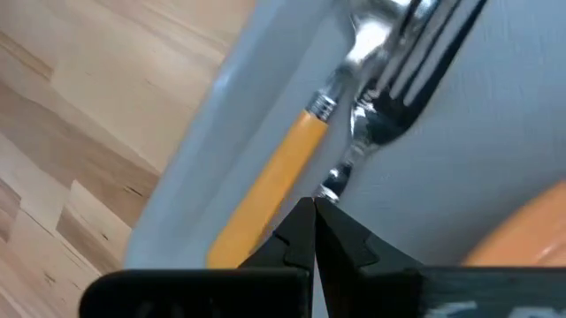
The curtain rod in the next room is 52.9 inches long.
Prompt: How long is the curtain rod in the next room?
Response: The curtain rod is 52.9 inches long.

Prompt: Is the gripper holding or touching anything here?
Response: Its black tips are right by the lower end of the fork that's visible, but it isn't clear whether they're touching it.

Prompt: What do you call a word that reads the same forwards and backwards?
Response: A palindrome

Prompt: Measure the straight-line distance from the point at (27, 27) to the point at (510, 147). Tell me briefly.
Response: Straight line: 0.282 m.

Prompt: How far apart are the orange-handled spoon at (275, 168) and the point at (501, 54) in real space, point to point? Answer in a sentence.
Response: That's roughly 0.099 m.

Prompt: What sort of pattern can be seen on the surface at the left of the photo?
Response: Wood grain in patchwork strips

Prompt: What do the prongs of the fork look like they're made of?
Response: Shiny metal

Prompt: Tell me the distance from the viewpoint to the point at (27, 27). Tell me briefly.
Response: Depth: 0.188 m.

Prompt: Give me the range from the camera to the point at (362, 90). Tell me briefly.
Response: Depth: 0.118 m.

